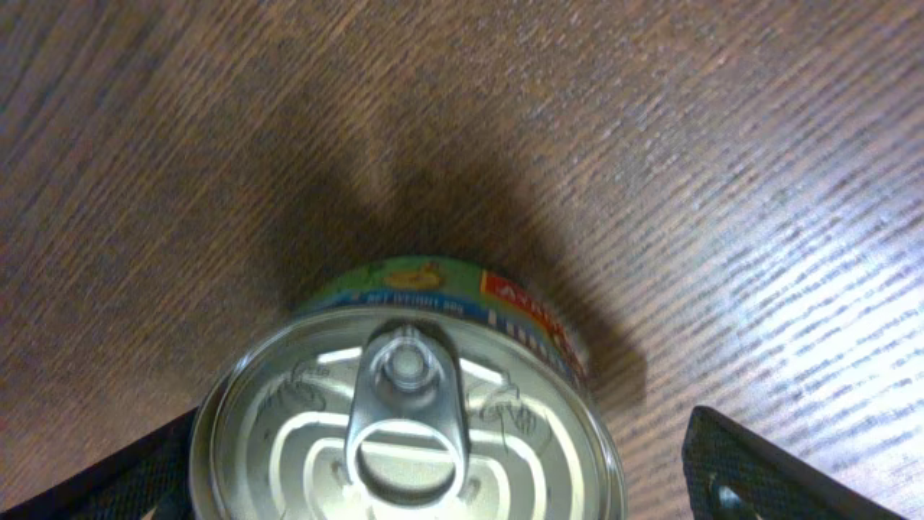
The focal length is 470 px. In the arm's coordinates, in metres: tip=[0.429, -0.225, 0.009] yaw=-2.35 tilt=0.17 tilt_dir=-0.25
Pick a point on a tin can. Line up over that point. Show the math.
Tin can: pixel (402, 412)
Where the gripper would land: (456, 430)
Gap right in the picture ≈ -0.007 m
Gap up in the picture ≈ 0.016 m
Picture right, in the arm's axes = (cos(yaw), sin(yaw)) = (cos(-2.35), sin(-2.35)) = (-0.703, -0.711)
Picture up, in the arm's axes = (-sin(yaw), cos(yaw)) = (0.711, -0.703)
Move = gap right × picture right + gap up × picture up = -0.007 × (-0.703, -0.711) + 0.016 × (0.711, -0.703) = (0.016, -0.006) m
New position = tip + move = (0.429, -0.225) + (0.016, -0.006) = (0.445, -0.231) m
Length of the move = √(0.016² + (-0.006)²) = 0.017 m
Lined up already (within 0.02 m)? 0.017 < 0.02, so yes
